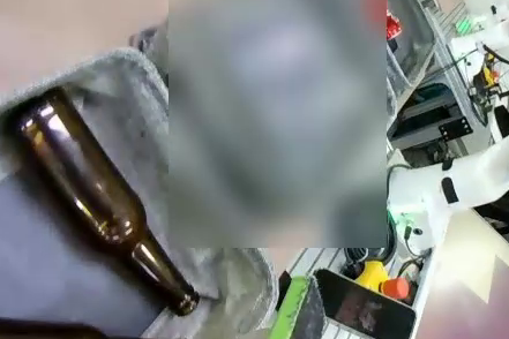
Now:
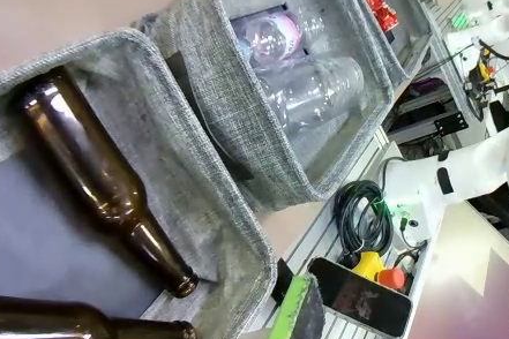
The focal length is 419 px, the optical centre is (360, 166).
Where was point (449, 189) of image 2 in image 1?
[454, 199]
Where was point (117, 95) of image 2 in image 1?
[114, 112]
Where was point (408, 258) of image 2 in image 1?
[412, 267]
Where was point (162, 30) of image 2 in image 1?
[160, 45]
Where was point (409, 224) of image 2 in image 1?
[413, 232]
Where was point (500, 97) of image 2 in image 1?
[504, 102]
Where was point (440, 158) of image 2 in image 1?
[444, 167]
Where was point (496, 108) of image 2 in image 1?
[501, 113]
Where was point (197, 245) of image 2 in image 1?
[198, 263]
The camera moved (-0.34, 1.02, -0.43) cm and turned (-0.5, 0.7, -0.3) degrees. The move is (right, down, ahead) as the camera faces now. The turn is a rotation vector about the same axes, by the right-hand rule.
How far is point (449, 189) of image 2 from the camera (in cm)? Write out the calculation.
Match in image 1: (454, 199)
Lens distortion: small
Corrected for the turn = (454, 199) rotated by (0.5, -0.7, 0.3) degrees = (448, 196)
Disparity in y = 196 - 189 = 7 px, too small to triangulate
Depth by eye ≈ 86.8 cm
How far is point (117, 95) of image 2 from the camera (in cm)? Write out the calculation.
Match in image 1: (114, 112)
Lens distortion: too large to triangulate
Depth by eye ≈ 28.9 cm
